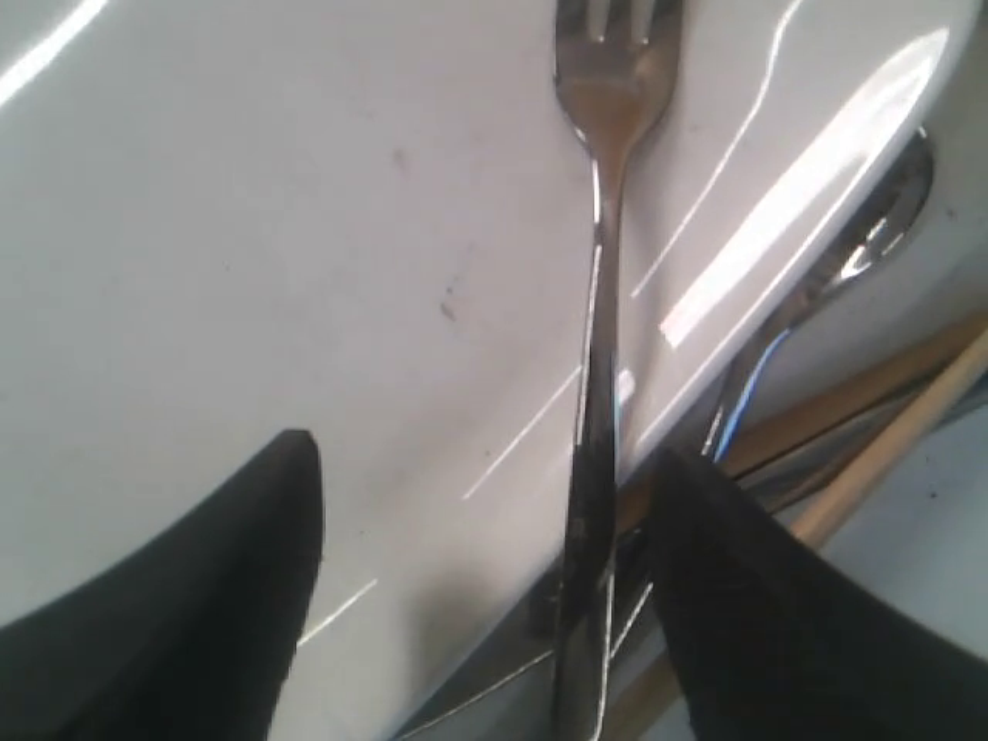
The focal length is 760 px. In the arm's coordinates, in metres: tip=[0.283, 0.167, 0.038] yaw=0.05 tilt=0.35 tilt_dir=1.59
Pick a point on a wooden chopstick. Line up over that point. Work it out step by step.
Wooden chopstick: at (650, 695)
Where the gripper would land: (485, 508)
Offset right in the image ≈ 0.032 m
Offset up in the image ≈ -0.036 m
Image right, in the arm's axes = (cos(yaw), sin(yaw)) = (cos(0.05), sin(0.05)) = (0.999, 0.050)
Image up, in the arm's axes = (-sin(yaw), cos(yaw)) = (-0.050, 0.999)
Move = offset right × image right + offset up × image up = 0.032 × (0.999, 0.050) + (-0.036) × (-0.050, 0.999) = (0.034, -0.034) m
Target = tip + move = (0.283, 0.167) + (0.034, -0.034) = (0.317, 0.133) m
Length of the move = √(0.034² + (-0.034)²) = 0.048 m
Lined up to begin with (within 0.02 m)? 0.048 ≥ 0.02, so no
